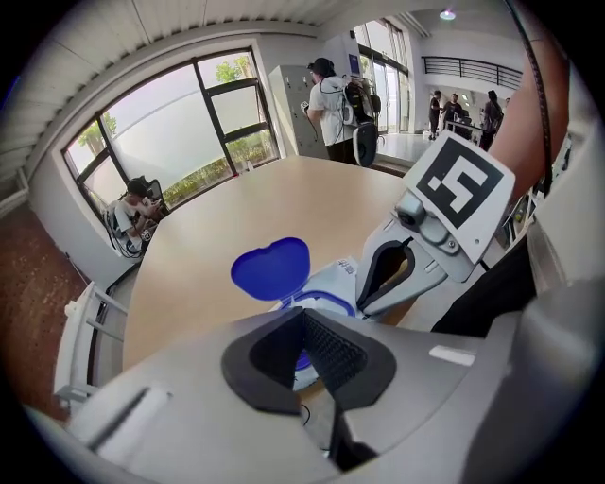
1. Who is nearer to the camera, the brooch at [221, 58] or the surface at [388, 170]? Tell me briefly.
I can't see the brooch here.
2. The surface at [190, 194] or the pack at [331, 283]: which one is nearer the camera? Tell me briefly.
The closer one is the pack at [331, 283].
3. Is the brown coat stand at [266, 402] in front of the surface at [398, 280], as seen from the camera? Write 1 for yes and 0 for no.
No brown coat stand in view, so I can't say.
